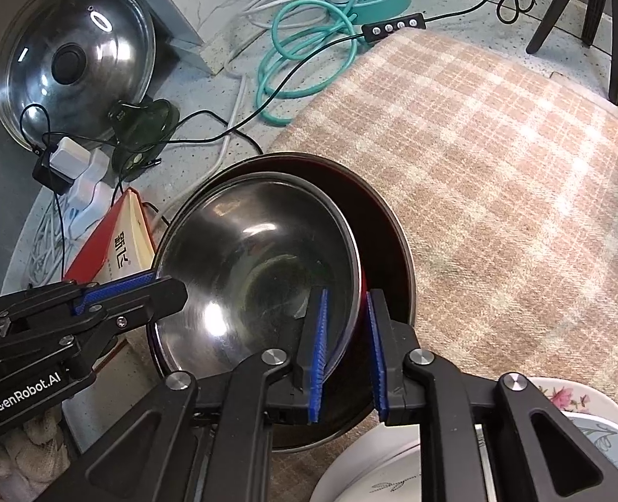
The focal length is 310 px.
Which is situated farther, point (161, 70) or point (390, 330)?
point (161, 70)

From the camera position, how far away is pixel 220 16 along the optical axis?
12.90 inches

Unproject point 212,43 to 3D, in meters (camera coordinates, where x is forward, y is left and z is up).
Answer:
(0.341, 0.141, 0.277)

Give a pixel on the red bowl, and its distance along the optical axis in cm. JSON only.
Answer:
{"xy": [384, 242], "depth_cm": 12.3}

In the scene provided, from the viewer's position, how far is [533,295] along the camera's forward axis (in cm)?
14.4

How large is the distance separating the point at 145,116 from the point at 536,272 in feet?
1.664

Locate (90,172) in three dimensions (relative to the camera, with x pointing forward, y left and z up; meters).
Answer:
(0.346, 0.310, 0.098)

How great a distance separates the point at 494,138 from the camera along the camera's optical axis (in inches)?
7.03

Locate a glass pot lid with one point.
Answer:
(72, 56)

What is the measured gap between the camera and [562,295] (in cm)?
13.6

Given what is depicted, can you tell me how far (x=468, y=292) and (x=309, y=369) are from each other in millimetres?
124

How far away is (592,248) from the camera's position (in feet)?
0.438

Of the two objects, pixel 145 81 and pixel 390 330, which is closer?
pixel 390 330

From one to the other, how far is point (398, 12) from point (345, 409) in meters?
0.412

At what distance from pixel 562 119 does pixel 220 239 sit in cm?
25.6

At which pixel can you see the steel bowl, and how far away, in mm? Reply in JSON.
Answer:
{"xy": [253, 267], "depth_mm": 171}

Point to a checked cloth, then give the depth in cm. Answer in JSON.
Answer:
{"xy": [515, 181], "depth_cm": 16.6}

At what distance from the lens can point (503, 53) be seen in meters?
0.225

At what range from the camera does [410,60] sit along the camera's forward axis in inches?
8.81

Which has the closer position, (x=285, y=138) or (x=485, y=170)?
(x=485, y=170)

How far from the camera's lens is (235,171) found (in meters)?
0.160
